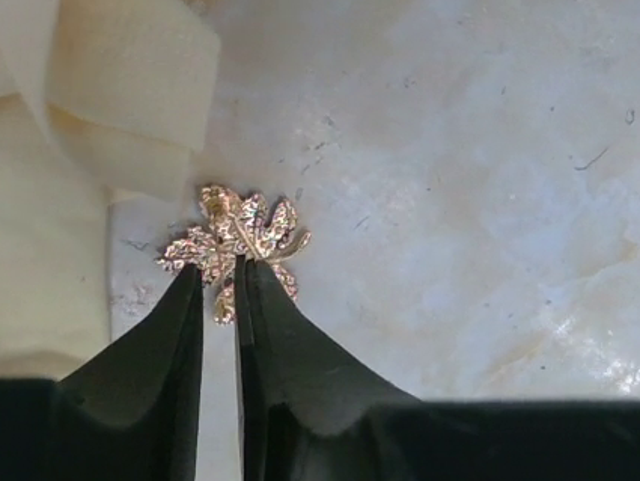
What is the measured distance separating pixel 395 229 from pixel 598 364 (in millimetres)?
81

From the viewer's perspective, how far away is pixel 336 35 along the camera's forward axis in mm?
165

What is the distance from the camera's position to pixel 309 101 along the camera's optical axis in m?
0.170

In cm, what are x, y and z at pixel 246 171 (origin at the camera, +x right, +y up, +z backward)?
(-2.0, 1.9, -17.5)

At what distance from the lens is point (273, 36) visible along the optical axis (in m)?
0.162

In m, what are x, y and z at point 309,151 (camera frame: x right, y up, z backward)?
(-0.003, 0.024, -0.176)

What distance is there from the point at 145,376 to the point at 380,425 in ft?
0.173

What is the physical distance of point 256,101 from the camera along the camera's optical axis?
168 millimetres

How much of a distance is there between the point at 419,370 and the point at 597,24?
109mm

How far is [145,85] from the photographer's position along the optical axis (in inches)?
4.90

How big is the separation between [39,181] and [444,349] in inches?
5.03

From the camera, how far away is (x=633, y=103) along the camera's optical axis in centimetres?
18.5

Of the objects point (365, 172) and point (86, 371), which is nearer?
point (86, 371)

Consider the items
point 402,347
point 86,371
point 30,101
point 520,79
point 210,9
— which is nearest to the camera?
point 86,371

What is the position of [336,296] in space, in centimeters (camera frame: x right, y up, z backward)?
(0.4, -1.6, -19.4)

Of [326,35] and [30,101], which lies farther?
[326,35]

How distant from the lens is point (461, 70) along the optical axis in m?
0.174

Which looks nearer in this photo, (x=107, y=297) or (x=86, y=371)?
(x=86, y=371)

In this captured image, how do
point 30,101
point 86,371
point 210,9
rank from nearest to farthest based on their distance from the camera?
point 86,371
point 30,101
point 210,9

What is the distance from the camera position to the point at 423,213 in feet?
0.617

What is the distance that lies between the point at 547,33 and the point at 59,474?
168 millimetres

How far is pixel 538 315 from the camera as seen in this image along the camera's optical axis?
0.207 metres

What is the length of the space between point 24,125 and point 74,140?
3.1 centimetres
